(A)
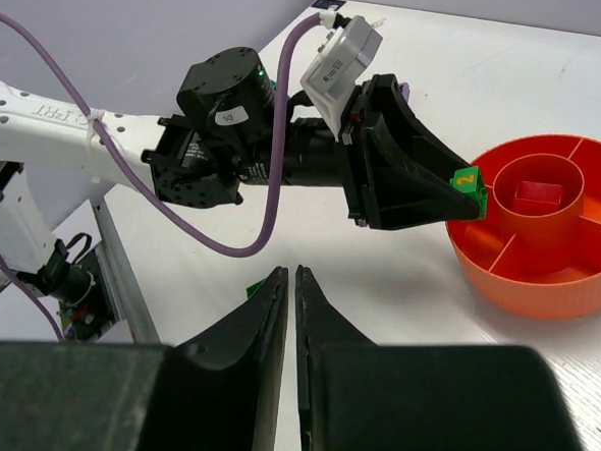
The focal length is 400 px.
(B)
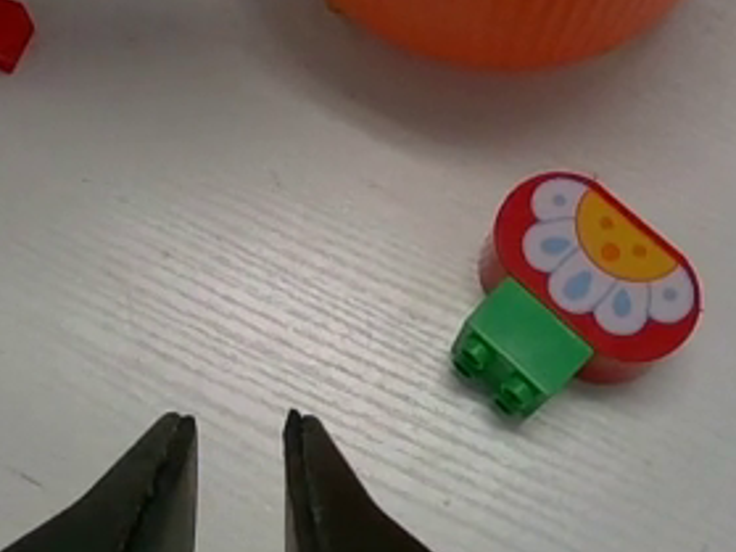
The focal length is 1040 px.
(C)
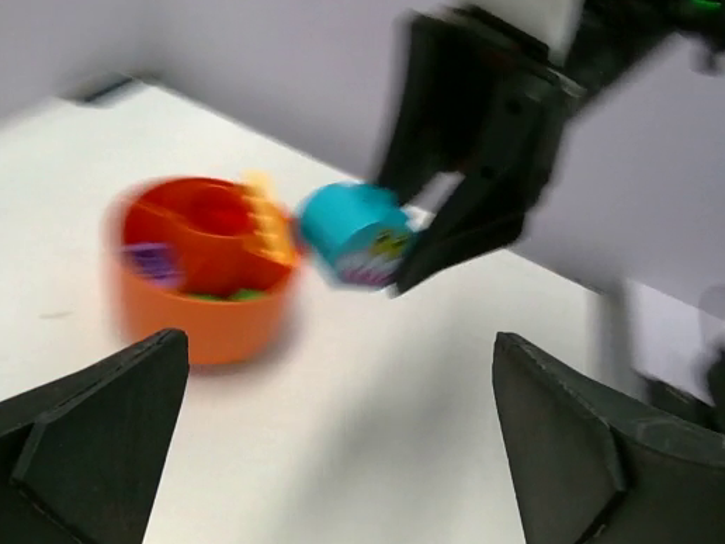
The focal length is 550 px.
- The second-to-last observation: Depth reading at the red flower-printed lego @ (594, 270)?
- 0.296 m
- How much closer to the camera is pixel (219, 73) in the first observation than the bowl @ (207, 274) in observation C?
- 0.145 m
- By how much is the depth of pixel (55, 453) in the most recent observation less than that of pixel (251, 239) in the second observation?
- 0.242 m
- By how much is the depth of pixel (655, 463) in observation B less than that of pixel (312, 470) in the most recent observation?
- 0.109 m
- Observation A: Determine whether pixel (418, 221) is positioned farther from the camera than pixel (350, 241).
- No
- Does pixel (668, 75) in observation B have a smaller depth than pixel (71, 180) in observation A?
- Yes
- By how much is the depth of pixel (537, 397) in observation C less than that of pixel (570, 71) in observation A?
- 0.379 m
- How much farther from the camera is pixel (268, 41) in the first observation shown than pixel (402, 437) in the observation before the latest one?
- 0.682 m
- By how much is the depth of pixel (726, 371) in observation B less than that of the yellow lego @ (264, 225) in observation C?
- 0.119 m
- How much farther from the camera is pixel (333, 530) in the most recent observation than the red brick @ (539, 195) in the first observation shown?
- 0.091 m
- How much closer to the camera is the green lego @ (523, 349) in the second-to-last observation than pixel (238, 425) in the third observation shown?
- 0.140 m
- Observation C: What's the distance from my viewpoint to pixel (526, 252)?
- 0.788 m
